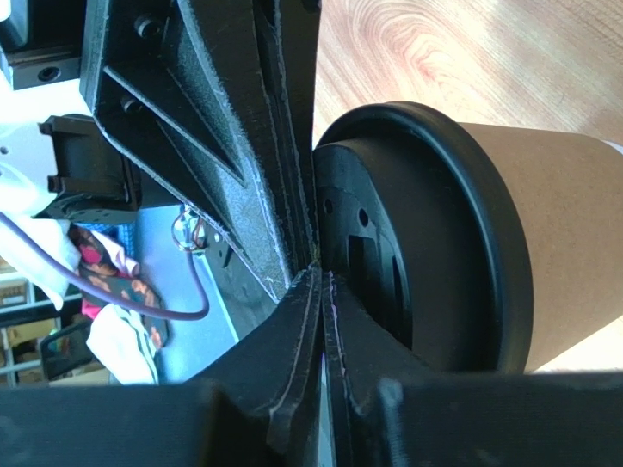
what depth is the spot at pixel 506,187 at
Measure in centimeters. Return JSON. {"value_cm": 12.2}
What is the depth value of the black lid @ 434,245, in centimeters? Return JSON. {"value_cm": 11.7}
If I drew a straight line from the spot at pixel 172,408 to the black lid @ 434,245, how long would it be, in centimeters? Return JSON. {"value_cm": 9.1}
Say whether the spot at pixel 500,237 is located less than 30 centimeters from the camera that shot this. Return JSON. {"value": true}
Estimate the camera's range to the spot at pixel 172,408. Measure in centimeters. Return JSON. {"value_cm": 3.4}
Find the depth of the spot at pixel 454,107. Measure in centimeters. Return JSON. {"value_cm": 24.2}
